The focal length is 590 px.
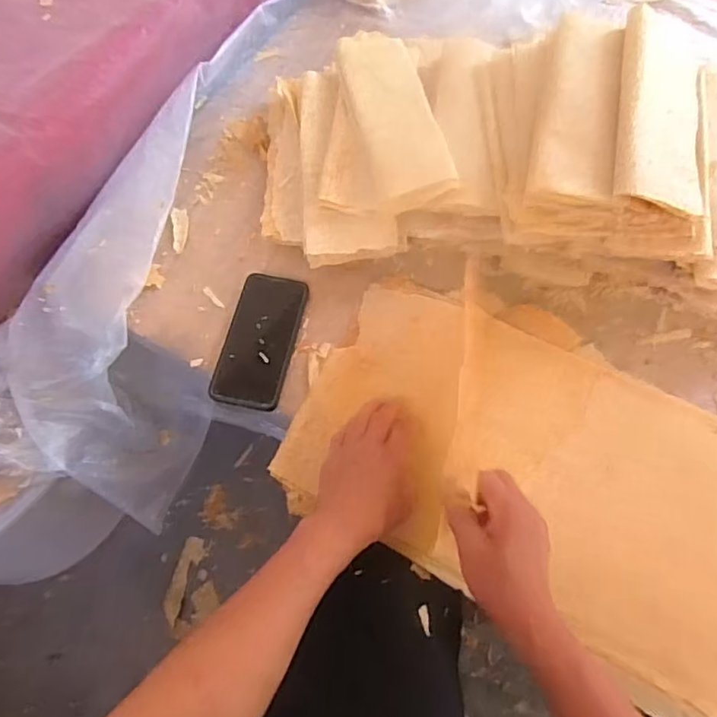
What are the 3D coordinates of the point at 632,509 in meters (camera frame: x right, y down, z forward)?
(0.278, 0.153, 0.611)

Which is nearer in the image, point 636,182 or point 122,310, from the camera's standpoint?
point 636,182

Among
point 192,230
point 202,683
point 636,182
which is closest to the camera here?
point 202,683

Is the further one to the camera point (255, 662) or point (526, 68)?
point (526, 68)

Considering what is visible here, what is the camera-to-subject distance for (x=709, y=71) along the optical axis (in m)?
0.70

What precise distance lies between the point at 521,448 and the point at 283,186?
43.4 cm

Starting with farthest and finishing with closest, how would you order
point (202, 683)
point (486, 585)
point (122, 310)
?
1. point (122, 310)
2. point (486, 585)
3. point (202, 683)

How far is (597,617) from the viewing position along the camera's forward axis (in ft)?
1.89

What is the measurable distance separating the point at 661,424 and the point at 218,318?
0.51 metres

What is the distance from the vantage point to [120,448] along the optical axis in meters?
0.71

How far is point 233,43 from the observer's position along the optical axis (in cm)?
83.9

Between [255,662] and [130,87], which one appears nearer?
[255,662]

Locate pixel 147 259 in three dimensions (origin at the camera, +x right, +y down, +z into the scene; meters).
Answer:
(-0.256, -0.121, 0.698)

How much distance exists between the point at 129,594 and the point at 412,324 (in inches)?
28.78

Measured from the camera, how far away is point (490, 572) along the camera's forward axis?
0.45 meters

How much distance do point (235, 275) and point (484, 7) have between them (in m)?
0.57

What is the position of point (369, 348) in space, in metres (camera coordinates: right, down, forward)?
(0.011, -0.013, 0.678)

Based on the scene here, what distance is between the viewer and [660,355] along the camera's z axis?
2.270ft

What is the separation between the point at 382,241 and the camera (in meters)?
0.68

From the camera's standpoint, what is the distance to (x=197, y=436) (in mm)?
760

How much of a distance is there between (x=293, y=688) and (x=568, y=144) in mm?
605

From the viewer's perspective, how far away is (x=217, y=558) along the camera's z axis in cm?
104.4

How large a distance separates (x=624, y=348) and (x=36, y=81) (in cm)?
76.0
